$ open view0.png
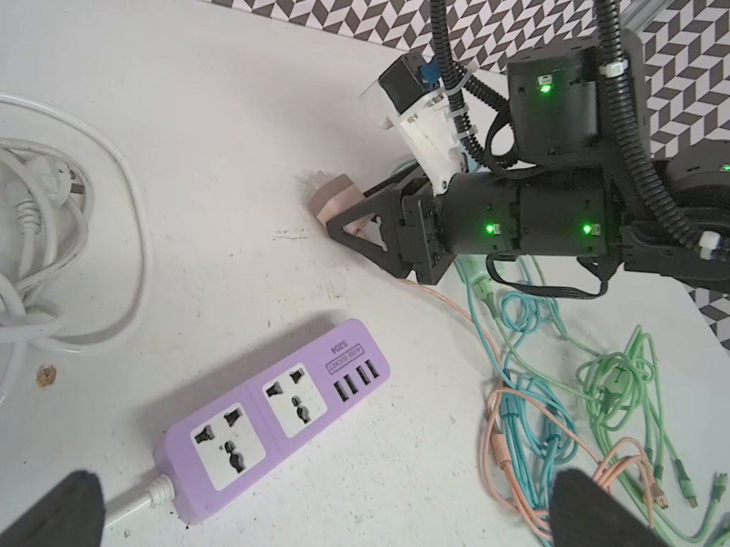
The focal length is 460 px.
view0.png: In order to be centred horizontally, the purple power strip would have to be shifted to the right.
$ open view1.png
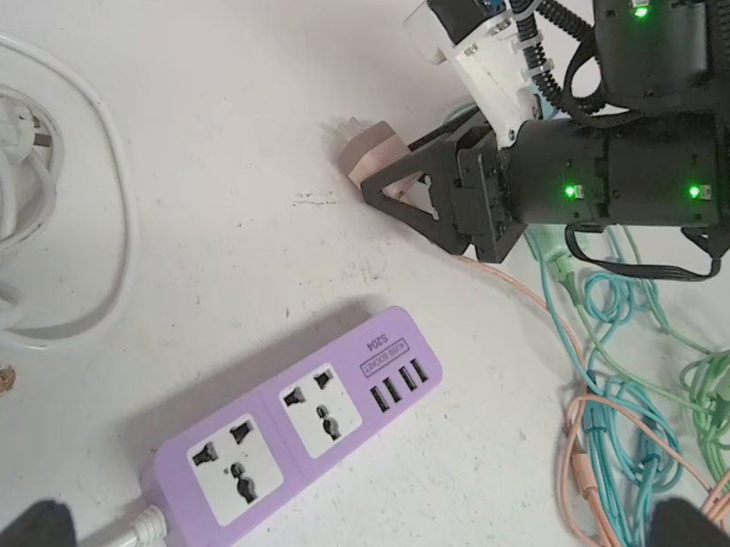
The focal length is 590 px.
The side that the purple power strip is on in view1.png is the left.
